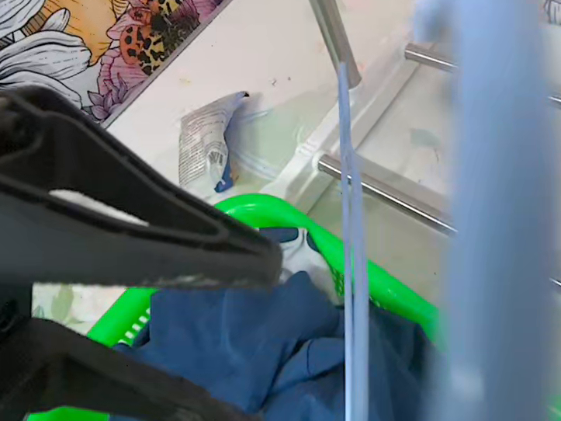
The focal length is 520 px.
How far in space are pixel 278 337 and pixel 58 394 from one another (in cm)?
17.8

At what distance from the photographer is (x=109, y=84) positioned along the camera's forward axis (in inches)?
30.70

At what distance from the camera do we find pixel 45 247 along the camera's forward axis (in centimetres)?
10.4

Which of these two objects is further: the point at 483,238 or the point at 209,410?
the point at 209,410

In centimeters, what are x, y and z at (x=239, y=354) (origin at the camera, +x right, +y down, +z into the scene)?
(-2.2, 8.1, 33.4)

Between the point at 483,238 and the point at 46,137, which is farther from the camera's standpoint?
the point at 46,137

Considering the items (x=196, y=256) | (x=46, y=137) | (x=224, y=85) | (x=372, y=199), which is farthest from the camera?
(x=224, y=85)

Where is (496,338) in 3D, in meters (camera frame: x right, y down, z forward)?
(0.022, 0.012, 0.050)

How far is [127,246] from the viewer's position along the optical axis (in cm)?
10.8

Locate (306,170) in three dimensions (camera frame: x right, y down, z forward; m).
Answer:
(0.029, -0.037, 0.514)

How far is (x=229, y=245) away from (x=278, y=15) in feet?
2.156

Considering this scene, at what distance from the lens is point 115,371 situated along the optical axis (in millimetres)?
153

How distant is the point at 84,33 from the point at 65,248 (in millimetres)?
695

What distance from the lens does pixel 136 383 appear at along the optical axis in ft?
0.492

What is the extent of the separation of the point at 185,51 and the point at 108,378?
0.651m

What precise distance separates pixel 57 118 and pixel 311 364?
202 mm

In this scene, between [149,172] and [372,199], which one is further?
[372,199]

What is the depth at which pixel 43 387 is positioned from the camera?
0.153 meters

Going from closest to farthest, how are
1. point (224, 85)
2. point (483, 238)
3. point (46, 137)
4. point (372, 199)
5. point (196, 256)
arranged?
point (483, 238) < point (196, 256) < point (46, 137) < point (372, 199) < point (224, 85)

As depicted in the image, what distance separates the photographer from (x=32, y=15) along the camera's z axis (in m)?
0.672

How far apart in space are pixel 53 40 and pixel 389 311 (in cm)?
57.0

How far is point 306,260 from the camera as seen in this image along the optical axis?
393 mm

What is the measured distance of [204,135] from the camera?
0.591 metres
